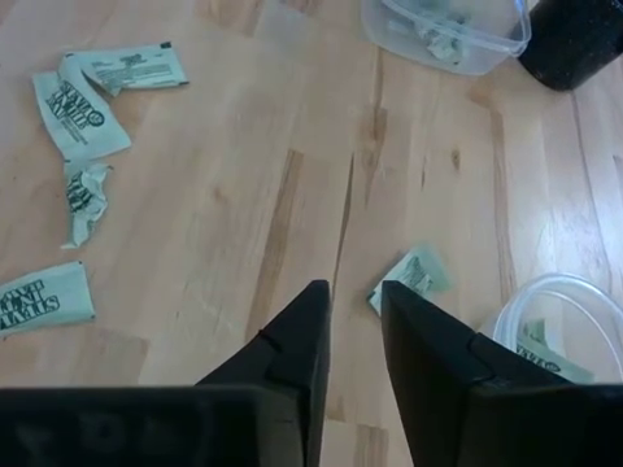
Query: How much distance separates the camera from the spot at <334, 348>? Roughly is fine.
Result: Depth: 23 cm.
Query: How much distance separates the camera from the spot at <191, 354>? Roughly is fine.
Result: Depth: 21 cm.
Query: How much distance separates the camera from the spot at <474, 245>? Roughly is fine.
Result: Depth: 29 cm.
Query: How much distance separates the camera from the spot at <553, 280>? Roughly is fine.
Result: Depth: 24 cm.
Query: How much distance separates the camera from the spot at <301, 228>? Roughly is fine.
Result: Depth: 25 cm.
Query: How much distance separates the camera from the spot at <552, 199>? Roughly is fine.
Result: Depth: 34 cm.
